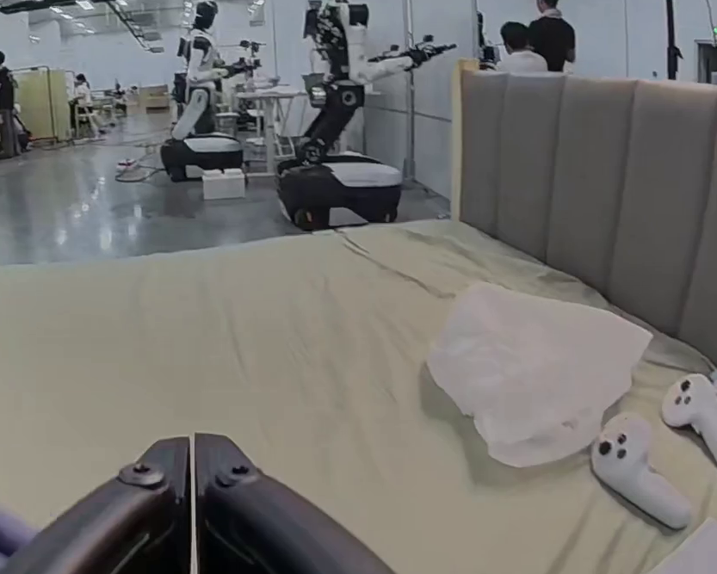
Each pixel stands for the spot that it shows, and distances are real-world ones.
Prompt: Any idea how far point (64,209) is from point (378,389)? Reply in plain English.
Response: Around 350.2 cm, point to point.

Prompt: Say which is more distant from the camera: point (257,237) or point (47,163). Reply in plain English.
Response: Point (47,163), by depth.

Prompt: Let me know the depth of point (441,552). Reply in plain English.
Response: Point (441,552) sits about 37.0 cm away.

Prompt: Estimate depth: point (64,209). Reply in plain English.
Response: Around 318.7 cm.

